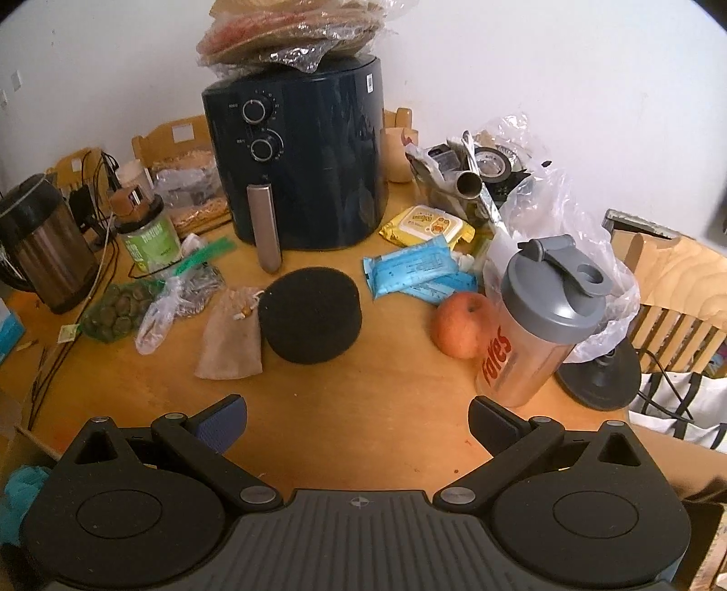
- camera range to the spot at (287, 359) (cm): 39
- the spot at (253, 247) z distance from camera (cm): 54
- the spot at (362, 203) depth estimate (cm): 47
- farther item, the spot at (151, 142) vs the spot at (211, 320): spot at (151, 142)
